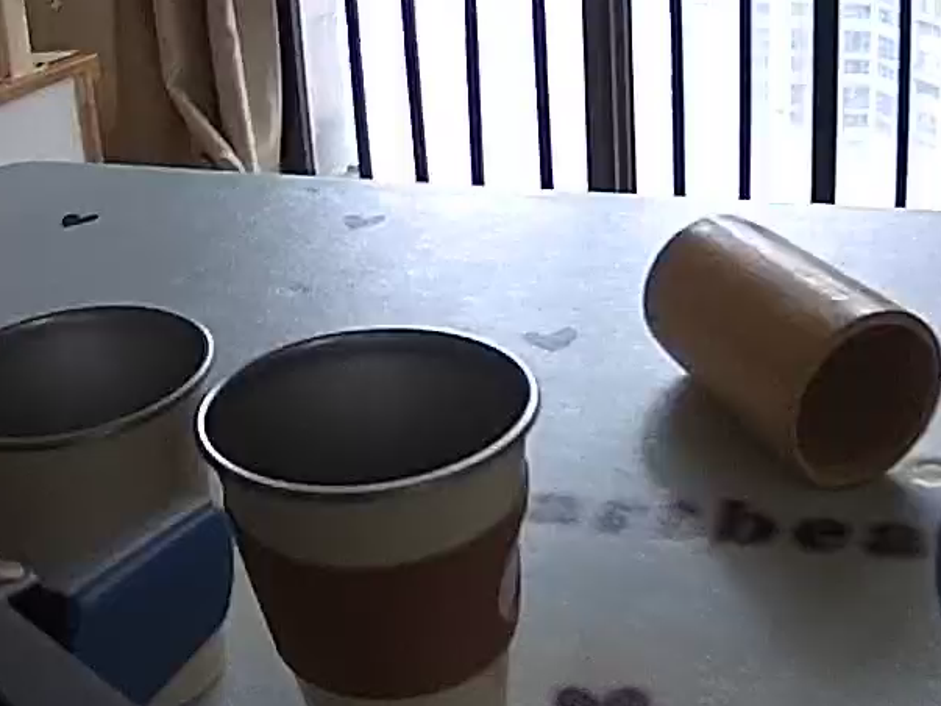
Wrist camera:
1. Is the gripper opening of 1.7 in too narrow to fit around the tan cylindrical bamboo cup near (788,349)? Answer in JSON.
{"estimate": true}
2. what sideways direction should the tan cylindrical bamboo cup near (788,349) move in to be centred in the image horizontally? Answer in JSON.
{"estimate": "left"}
